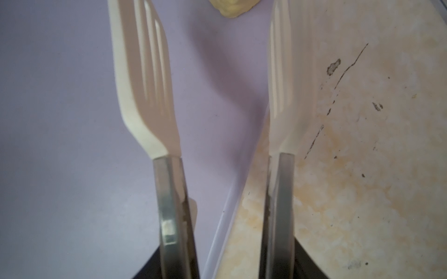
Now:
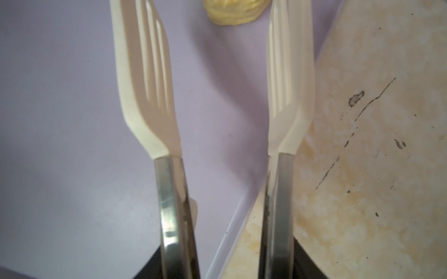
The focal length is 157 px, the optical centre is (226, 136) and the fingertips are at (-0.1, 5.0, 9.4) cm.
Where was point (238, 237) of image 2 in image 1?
[235, 214]
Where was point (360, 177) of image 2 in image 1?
[344, 142]
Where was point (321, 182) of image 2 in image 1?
[309, 151]
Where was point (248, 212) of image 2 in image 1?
[241, 190]
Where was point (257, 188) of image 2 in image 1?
[247, 168]
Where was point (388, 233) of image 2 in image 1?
[375, 191]
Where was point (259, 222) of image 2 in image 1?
[254, 198]
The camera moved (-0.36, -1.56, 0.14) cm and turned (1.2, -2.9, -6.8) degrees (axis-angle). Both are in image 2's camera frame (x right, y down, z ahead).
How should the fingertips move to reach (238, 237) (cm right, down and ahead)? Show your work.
Match in image 1: (235, 214)
Lens distortion: small, but non-square pixels can throw off triangulation
Depth by eye: about 15.2 cm
Right of the camera: about 1.2 cm
Down from the camera: about 9.2 cm
Offset = (right, down, depth) - fingertips = (1.2, 9.2, 15.2) - (-0.1, 5.0, 9.4) = (1.3, 4.2, 5.8) cm
If I closed now, would that point be between the fingertips? no
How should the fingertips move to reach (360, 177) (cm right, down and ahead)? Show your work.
Match in image 1: (344, 142)
Lens distortion: small, but non-square pixels can throw off triangulation
Depth by eye: about 17.6 cm
Right of the camera: about 15.0 cm
Down from the camera: about 4.3 cm
Offset = (right, down, depth) - fingertips = (15.0, 4.3, 17.6) - (-0.1, 5.0, 9.4) = (15.1, -0.7, 8.2) cm
If I closed now, would that point be between the fingertips? no
